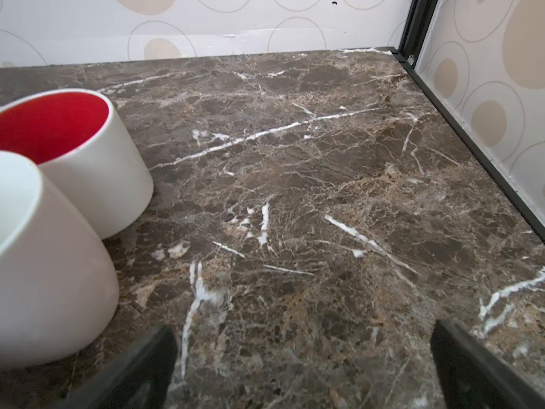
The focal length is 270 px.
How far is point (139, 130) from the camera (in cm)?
30.1
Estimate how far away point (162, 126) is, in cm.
30.6
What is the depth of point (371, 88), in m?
0.369
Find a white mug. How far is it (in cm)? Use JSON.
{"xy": [22, 287], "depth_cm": 11.3}
